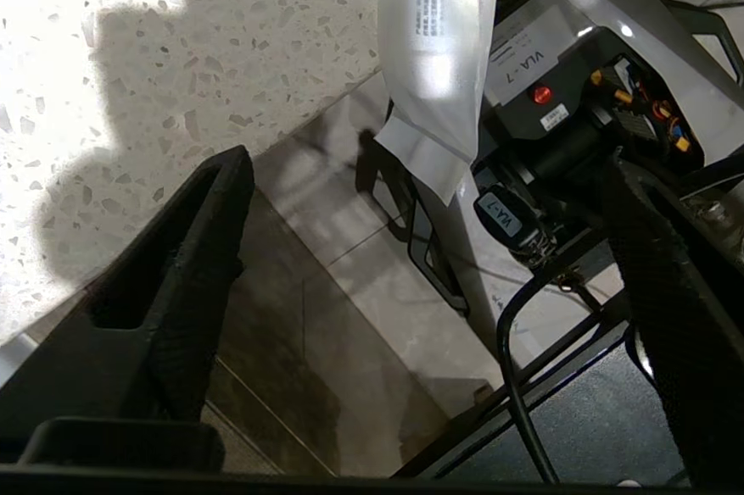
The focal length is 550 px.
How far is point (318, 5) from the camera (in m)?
0.136
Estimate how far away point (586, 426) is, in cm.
21.4
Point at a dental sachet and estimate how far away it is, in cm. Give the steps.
Position in the image: (431, 13)
Opposite edges: (377, 36), (489, 45)
Apparent size = √((489 − 377)² + (45 − 36)²) = 112 px
Real size ≈ 2.7 cm
Depth = focal length × real size ÷ apparent size = 550 × 2.7 ÷ 112 = 13.3 cm
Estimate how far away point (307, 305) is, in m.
1.179
